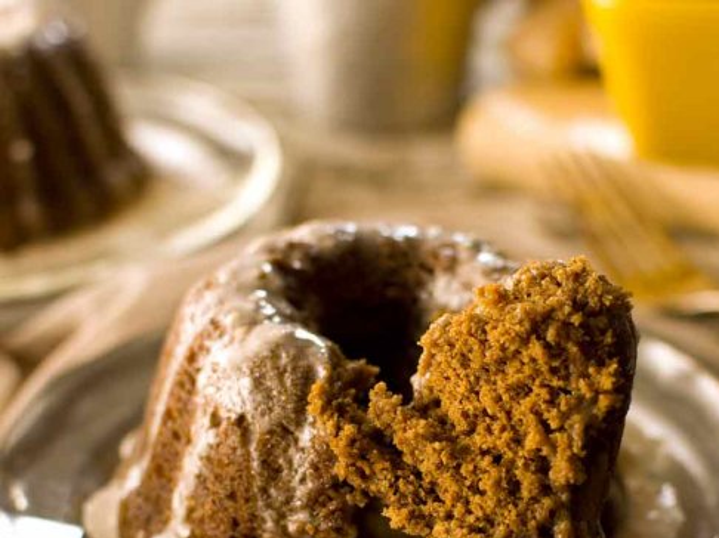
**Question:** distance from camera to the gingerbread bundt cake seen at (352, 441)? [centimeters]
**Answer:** ~36.9 cm

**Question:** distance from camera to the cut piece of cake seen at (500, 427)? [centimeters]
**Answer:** ~36.1 cm

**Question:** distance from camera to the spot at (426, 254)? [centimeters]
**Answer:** ~42.1 cm

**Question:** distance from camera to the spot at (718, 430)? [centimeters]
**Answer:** ~44.1 cm

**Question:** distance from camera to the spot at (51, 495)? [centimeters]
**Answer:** ~42.5 cm

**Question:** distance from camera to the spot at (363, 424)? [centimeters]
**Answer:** ~37.2 cm

